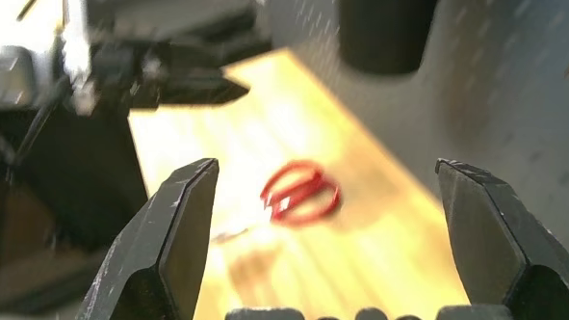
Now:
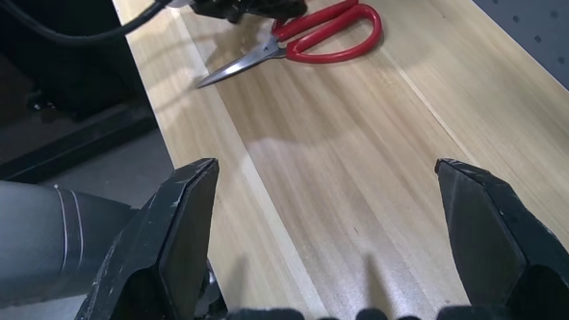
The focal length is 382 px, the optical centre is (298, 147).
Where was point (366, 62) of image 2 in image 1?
[330, 224]
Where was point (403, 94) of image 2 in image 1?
[358, 252]
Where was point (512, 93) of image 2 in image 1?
[439, 252]
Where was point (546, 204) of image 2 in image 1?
out of view
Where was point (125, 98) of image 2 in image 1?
hidden
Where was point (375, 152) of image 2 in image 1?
[335, 299]
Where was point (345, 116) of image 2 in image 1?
[313, 269]
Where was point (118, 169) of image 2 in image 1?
hidden
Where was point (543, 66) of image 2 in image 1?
hidden
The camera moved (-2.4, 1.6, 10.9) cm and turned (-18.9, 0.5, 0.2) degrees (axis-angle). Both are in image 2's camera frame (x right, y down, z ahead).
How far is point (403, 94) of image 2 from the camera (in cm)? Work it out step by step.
In image 1: (358, 252)
Lens distortion: small
Without the rotation = (358, 252) rotated by (18.9, -0.5, -0.2) degrees = (353, 123)
Parallax in x = 353 - 403 = -50 px
Pixels from centre = 353 - 298 = 55 px
Depth = (focal length * move right - pixels from centre * move ahead) / parallax = (382 * (-2.4) - 55 * 10.9) / (-50) = (-916.8 - 599.5) / (-50) = -1516.3 / (-50) = 30.3 cm
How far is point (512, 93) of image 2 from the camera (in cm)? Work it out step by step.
In image 1: (439, 252)
Lens distortion: small
Without the rotation = (439, 252) rotated by (18.9, -0.5, -0.2) degrees = (431, 123)
Parallax in x = 431 - 512 = -81 px
Pixels from centre = 431 - 298 = 133 px
Depth = (focal length * move right - pixels from centre * move ahead) / parallax = (382 * (-2.4) - 133 * 10.9) / (-81) = (-916.8 - 1449.7) / (-81) = -2366.5 / (-81) = 29.2 cm
